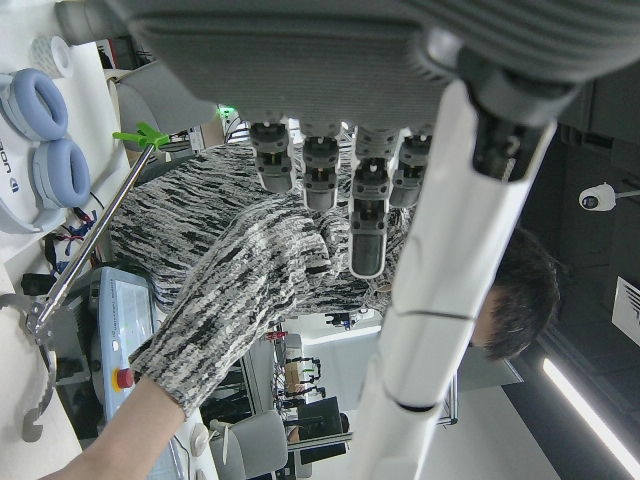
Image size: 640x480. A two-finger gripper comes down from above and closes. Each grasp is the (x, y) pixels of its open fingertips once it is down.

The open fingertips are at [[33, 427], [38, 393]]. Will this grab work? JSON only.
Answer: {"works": false, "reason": "too_narrow"}

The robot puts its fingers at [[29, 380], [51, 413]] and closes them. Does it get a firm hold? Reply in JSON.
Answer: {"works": true}

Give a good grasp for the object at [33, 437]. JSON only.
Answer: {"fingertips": [[28, 399], [44, 416]]}

